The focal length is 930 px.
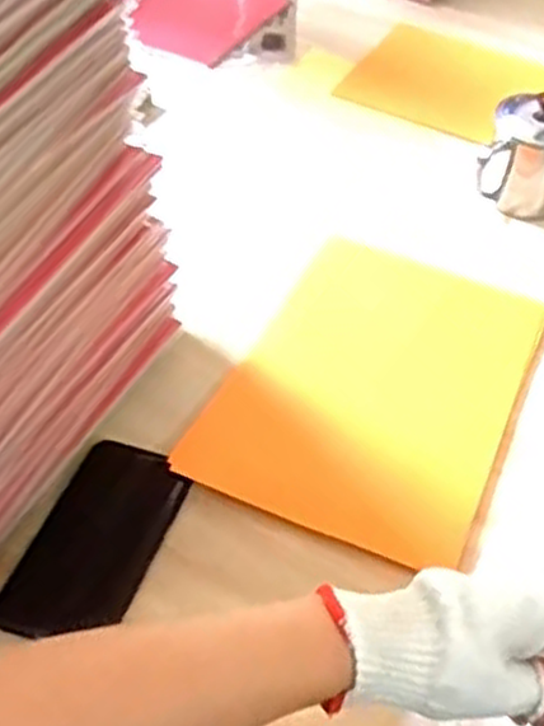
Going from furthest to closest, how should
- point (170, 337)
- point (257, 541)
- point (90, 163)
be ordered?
1. point (170, 337)
2. point (257, 541)
3. point (90, 163)

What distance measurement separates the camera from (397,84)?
3.493 ft

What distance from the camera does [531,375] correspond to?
29.13 inches

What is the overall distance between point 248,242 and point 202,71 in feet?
0.807

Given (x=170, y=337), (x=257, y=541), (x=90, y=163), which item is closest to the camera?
(x=90, y=163)

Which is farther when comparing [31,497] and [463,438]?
[463,438]

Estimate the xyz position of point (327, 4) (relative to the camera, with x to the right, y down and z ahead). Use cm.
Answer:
(7.2, -46.4, 119.1)

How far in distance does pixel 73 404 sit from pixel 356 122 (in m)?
0.553

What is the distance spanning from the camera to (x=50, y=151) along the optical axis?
519mm

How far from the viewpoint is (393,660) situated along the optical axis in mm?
427

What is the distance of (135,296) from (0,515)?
0.172 meters

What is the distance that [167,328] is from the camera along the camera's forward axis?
732 millimetres

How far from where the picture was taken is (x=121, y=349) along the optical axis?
0.676 metres

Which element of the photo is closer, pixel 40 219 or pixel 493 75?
pixel 40 219

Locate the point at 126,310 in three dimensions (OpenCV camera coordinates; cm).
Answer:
(-10.0, -3.7, 66.1)

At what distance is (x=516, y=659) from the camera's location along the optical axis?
1.437ft

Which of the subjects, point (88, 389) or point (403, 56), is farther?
point (403, 56)

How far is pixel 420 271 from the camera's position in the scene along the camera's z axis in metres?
0.726

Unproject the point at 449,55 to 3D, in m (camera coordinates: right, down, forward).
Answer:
(0.205, -0.357, 1.056)

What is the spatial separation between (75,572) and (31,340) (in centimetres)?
24.7

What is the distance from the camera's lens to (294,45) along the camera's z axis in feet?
3.670

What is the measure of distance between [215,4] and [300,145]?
389mm

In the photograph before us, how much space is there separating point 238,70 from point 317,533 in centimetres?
61.5
